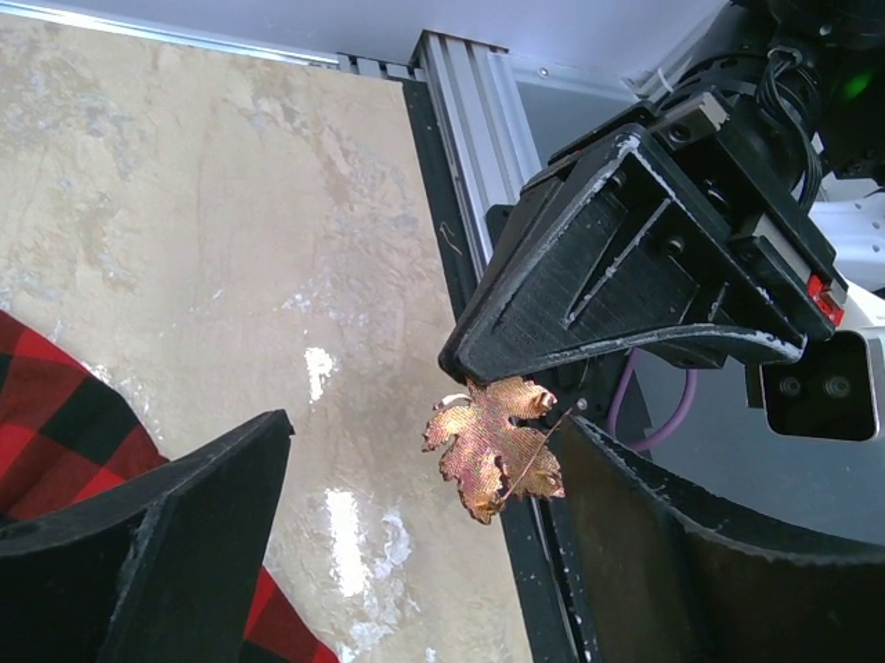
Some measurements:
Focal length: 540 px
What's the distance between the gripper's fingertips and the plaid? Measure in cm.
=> approx. 23.8 centimeters
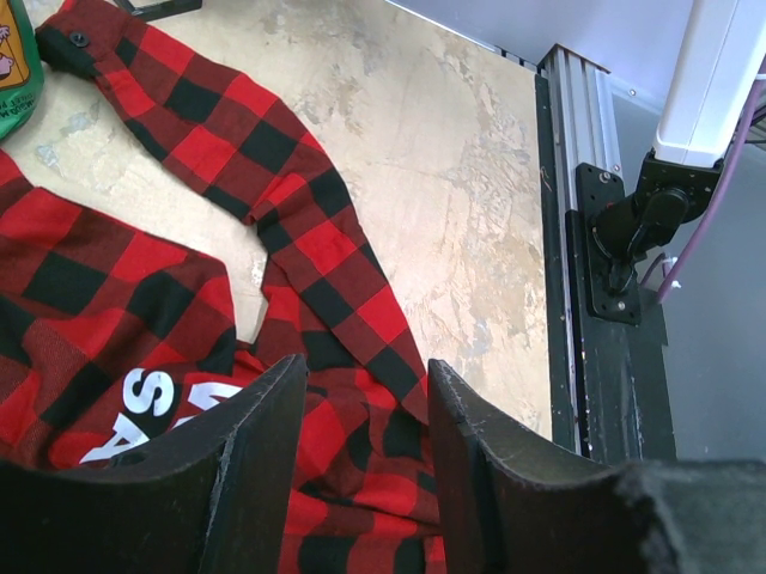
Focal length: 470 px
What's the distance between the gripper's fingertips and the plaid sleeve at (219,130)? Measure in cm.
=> approx. 32.0 centimeters
